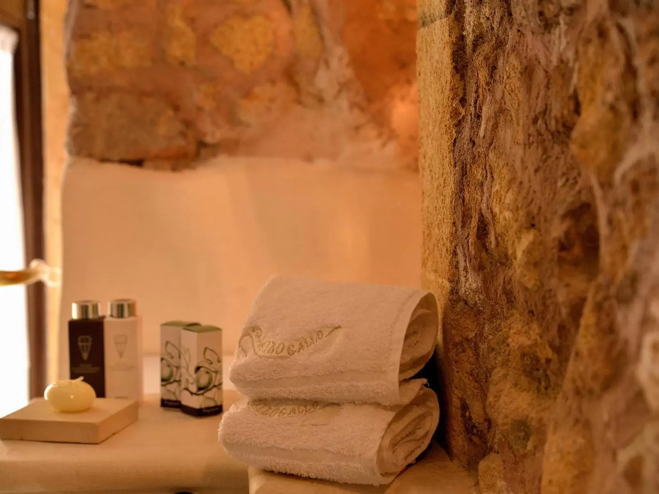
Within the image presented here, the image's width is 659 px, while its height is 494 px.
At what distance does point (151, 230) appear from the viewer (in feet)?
4.43

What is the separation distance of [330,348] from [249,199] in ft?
2.32

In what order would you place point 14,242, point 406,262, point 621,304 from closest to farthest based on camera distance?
point 621,304 < point 406,262 < point 14,242

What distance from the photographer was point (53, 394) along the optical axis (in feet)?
2.98

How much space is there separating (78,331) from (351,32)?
2.46 feet

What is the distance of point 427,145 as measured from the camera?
90cm

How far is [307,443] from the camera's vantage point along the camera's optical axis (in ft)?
2.22

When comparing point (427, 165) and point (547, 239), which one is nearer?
point (547, 239)

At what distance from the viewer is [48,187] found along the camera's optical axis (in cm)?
194

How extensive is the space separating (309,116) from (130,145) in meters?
0.36

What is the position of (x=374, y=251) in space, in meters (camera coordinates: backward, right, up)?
(-1.35, 0.09, -0.01)

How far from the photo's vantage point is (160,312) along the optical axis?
1.35m

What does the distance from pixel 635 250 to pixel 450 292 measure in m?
0.37

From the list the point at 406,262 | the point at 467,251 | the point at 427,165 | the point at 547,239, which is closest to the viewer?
the point at 547,239

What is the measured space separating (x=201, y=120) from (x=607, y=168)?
1.07 meters

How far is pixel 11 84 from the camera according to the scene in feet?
5.83

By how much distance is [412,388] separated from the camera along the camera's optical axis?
703 mm

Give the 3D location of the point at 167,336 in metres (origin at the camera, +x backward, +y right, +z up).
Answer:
(-1.02, -0.24, -0.13)

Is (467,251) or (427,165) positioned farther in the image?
(427,165)

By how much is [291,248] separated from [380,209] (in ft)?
0.62

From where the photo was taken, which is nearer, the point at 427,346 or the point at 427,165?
the point at 427,346

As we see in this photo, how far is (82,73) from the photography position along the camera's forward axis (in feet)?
4.48

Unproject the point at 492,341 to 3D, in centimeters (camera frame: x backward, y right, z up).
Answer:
(-65, 15, -9)
